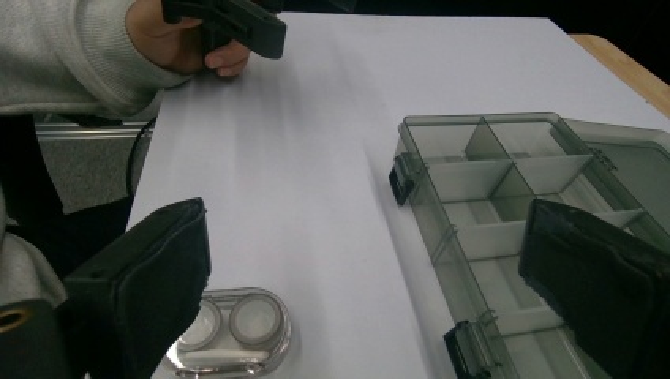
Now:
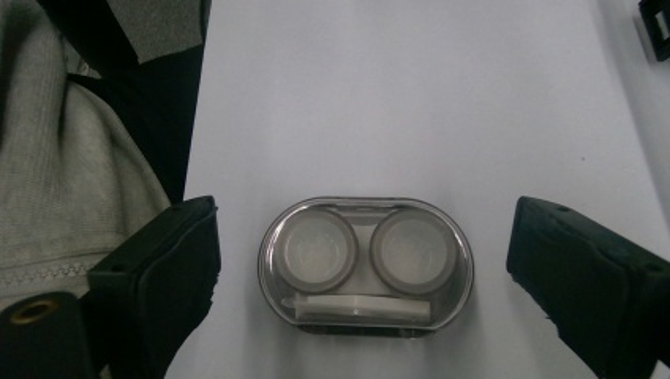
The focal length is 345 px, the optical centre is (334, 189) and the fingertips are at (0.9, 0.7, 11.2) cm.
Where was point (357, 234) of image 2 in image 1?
[222, 312]
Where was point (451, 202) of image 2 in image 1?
[280, 288]
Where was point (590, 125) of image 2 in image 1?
[368, 241]
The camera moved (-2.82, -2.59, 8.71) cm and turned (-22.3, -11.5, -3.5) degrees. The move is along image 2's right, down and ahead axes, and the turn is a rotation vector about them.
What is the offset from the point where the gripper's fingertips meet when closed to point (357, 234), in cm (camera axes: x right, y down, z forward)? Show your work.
Match in image 1: (222, 312)
Lens distortion: small
Without the rotation = (222, 312) rotated by (22.3, 11.5, 3.5) degrees = (297, 166)
Parallax in y = 166 - 234 = -68 px
Pixels from centre = 166 - 189 = -23 px
Depth = (focal length * move down - pixels from centre * move ahead) / parallax = (345 * (-2.59) - (-23) * 8.71) / (-68) = (-893.55 - (-200.33)) / (-68) = -693.22 / (-68) = 10.2 cm
Right of the camera = (x - centre x) * depth / focal length = (357 - 334) * 10.2 / 345 = 0.7 cm
Down from the camera = (y - centre y) * depth / focal length = (234 - 189) * 10.2 / 345 = 1.3 cm
Offset = (right, down, depth) - fingertips = (0.7, 1.3, 10.2) - (0.9, 0.7, 11.2) = (-0.2, 0.6, -1.0) cm
Would closing now pinch that exact spot? yes
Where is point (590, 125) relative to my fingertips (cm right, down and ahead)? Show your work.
Match in image 1: (368, 241)
Lens distortion: small
Without the rotation = (368, 241) rotated by (22.3, 11.5, 3.5) degrees = (443, 108)
Parallax in x = 443 - 590 = -147 px
Pixels from centre = 443 - 334 = 109 px
Depth = (focal length * move right - pixels from centre * move ahead) / parallax = (345 * (-2.82) - 109 * 8.71) / (-147) = (-972.9 - 949.39) / (-147) = -1922.29 / (-147) = 13.1 cm
Right of the camera = (x - centre x) * depth / focal length = (590 - 334) * 13.1 / 345 = 9.7 cm
Down from the camera = (y - centre y) * depth / focal length = (125 - 189) * 13.1 / 345 = -2.4 cm
Offset = (right, down, depth) - fingertips = (9.7, -2.4, 13.1) - (0.9, 0.7, 11.2) = (8.8, -3.1, 1.9) cm
Would closing now pinch that exact spot? no
